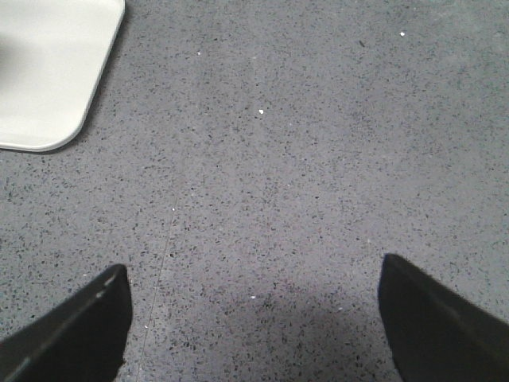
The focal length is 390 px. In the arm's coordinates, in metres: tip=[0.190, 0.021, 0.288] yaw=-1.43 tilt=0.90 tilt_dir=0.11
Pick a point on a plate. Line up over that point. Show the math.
Plate: pixel (48, 72)
Where the gripper would land: (253, 363)
Offset right in the picture ≈ -0.196 m
Offset up in the picture ≈ 0.259 m
Picture right, in the arm's axes = (cos(yaw), sin(yaw)) = (cos(-1.43), sin(-1.43)) = (0.140, -0.990)
Picture up, in the arm's axes = (-sin(yaw), cos(yaw)) = (0.990, 0.140)
Move = offset right × picture right + offset up × picture up = -0.196 × (0.140, -0.990) + 0.259 × (0.990, 0.140) = (0.229, 0.230) m
New position = tip + move = (0.190, 0.021) + (0.229, 0.230) = (0.419, 0.251) m
Length of the move = √(0.229² + 0.230²) = 0.325 m
Lined up to begin with (within 0.02 m)? 0.325 ≥ 0.02, so no
